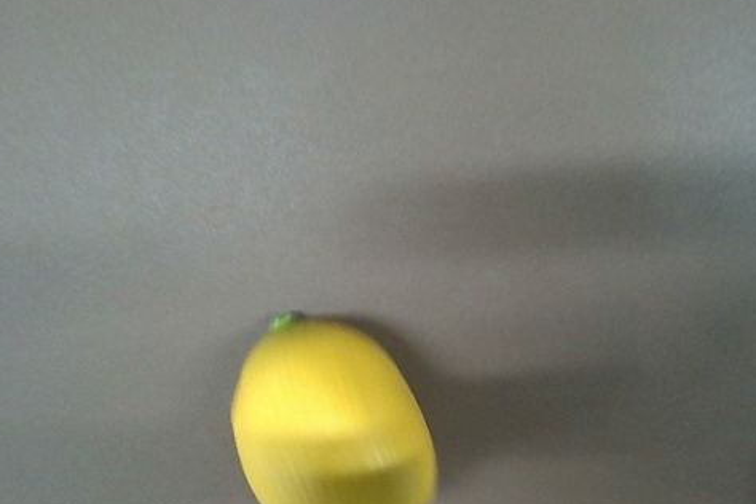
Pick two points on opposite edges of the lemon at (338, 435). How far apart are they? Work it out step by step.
Real size: about 6.3 cm
Endpoints: (251, 484), (411, 395)
Size in pixels = sqrt((411 - 251)^2 + (484 - 395)^2) = 183 px
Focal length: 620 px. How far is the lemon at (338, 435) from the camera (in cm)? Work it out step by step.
Depth = focal length * real size / size in pixels = 620 * 6.3 / 183 = 21.3 cm
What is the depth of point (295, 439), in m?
0.201
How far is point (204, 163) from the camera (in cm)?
23.3
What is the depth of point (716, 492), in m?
0.259
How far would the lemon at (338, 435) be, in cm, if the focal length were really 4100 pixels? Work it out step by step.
Depth = focal length * real size / size in pixels = 4100 * 6.3 / 183 = 141.1 cm
